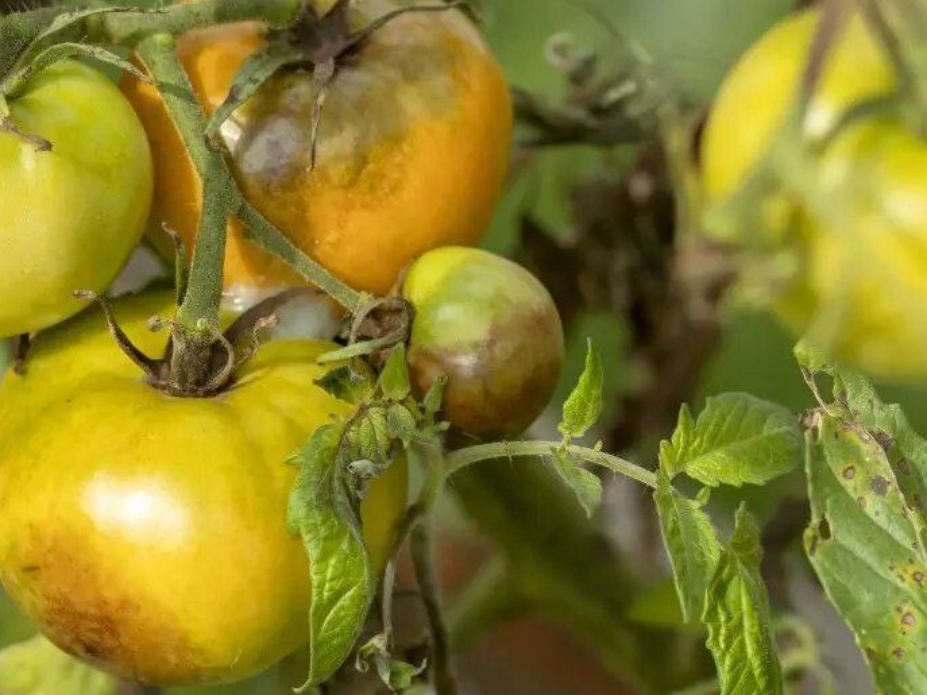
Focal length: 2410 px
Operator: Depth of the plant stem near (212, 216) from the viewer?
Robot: Somewhere near 0.426m.
